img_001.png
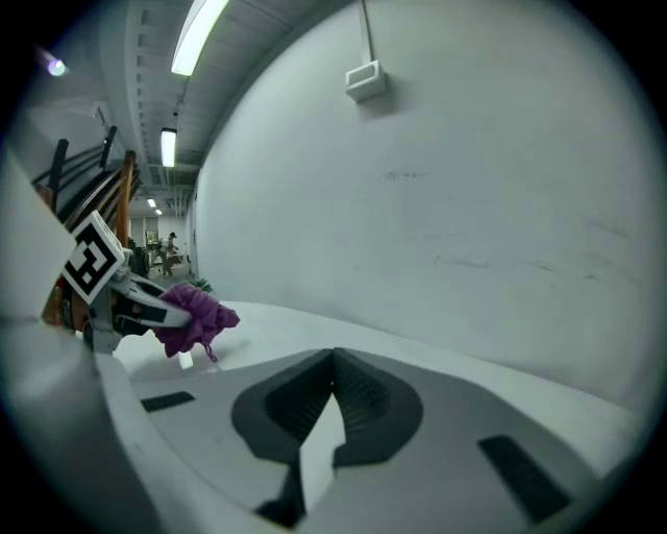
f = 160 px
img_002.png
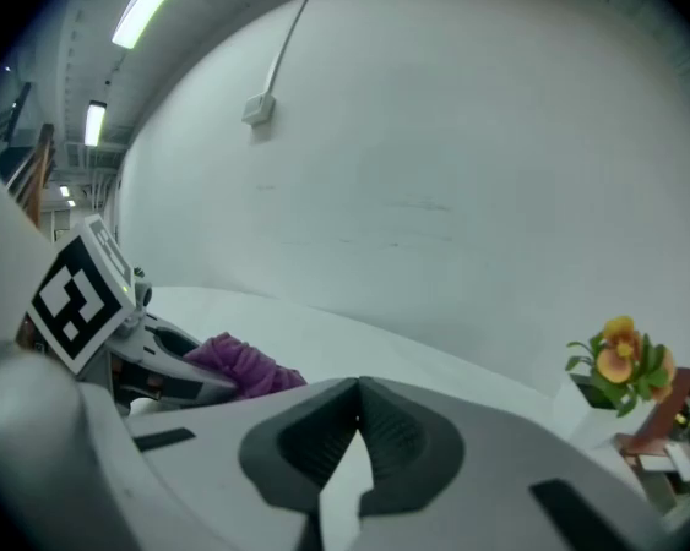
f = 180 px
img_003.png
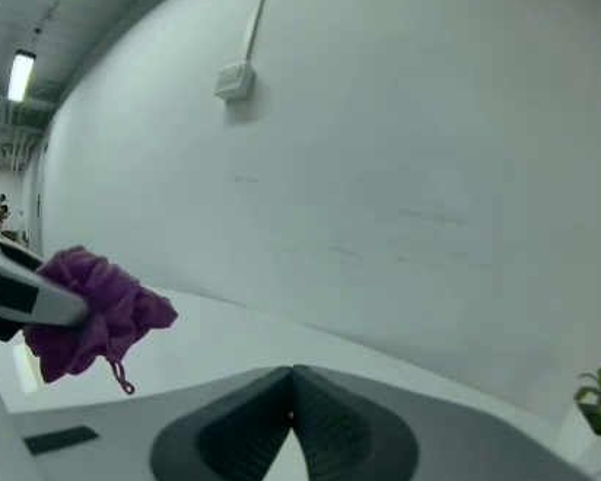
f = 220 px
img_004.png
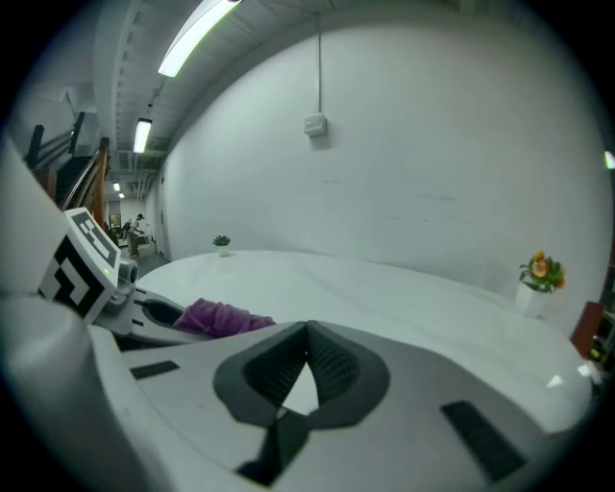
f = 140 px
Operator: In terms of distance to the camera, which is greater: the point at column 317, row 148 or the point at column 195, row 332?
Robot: the point at column 317, row 148
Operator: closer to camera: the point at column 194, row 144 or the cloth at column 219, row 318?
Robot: the cloth at column 219, row 318
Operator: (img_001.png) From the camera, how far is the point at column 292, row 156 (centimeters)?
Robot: about 44.0 centimeters
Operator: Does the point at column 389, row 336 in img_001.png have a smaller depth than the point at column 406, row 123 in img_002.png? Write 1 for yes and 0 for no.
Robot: 1
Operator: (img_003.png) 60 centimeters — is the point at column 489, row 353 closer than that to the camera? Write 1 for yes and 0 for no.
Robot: 1
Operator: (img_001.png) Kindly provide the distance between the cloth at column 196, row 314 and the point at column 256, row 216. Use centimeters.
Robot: about 54.3 centimeters
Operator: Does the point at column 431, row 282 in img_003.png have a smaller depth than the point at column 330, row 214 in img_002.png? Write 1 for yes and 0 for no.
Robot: 1
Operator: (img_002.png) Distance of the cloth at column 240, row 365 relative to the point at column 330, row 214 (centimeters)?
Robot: about 35.9 centimeters
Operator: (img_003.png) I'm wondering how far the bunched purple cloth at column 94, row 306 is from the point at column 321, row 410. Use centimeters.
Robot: about 17.6 centimeters
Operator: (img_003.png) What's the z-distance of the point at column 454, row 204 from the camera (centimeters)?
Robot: about 35.4 centimeters
